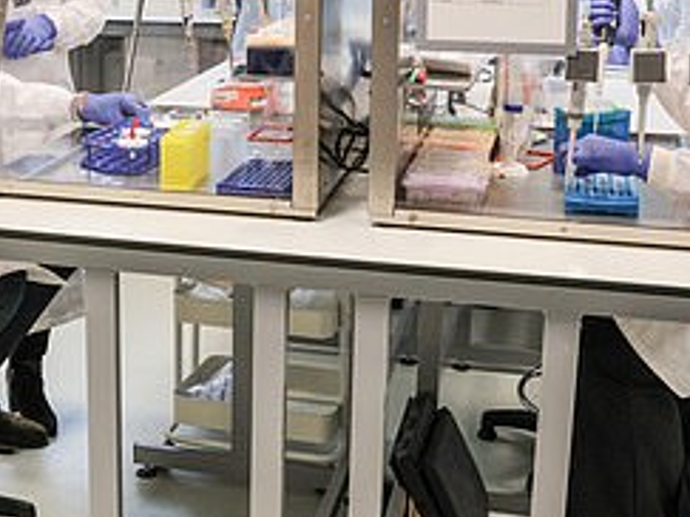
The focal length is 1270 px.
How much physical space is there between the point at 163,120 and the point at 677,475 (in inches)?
40.9

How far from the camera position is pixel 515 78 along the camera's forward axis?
2.11 meters

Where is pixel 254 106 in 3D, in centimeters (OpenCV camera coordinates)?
(-17, -28, 233)

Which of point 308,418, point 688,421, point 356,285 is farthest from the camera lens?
point 308,418

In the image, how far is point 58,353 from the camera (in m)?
3.28

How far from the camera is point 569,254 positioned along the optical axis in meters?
1.73

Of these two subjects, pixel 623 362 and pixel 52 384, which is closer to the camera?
pixel 623 362

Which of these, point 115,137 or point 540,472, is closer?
point 540,472

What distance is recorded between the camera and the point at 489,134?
2155 mm

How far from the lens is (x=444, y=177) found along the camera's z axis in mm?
1895

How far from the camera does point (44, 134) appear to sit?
2.26 meters

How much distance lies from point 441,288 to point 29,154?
809 mm

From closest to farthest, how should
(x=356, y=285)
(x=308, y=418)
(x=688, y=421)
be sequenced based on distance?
(x=356, y=285) → (x=688, y=421) → (x=308, y=418)

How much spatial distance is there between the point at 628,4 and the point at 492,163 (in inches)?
16.7

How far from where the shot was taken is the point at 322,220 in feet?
6.12

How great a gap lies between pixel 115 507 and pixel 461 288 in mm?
631

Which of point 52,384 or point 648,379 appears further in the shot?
point 52,384

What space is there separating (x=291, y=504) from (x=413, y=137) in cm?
95

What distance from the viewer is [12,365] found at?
9.29ft

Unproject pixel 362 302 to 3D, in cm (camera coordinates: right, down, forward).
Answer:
(2, 6, 176)

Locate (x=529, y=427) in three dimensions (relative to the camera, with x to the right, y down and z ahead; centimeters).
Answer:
(40, 37, 292)

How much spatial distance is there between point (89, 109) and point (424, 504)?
0.92m

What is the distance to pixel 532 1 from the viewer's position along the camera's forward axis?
5.78ft
